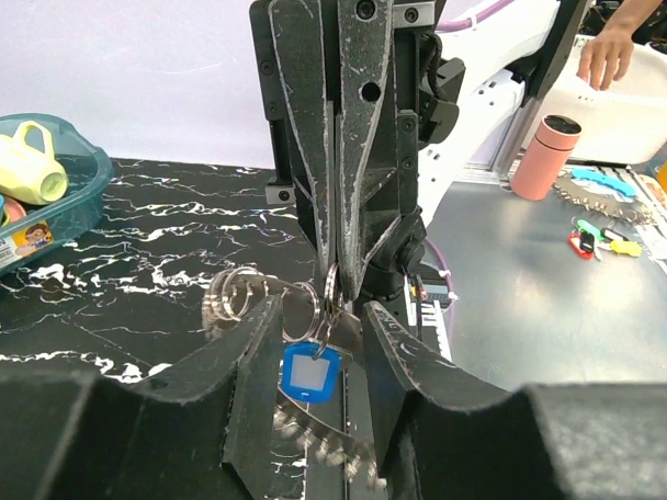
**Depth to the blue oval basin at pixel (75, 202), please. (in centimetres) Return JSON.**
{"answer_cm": 53.8}

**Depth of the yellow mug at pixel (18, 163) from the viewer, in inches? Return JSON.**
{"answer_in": 23.0}

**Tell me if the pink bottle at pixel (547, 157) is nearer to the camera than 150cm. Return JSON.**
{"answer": true}

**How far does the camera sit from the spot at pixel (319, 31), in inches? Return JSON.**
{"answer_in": 6.8}

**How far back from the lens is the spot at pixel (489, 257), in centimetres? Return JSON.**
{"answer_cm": 65.1}

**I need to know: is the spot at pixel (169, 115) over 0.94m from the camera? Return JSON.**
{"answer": false}

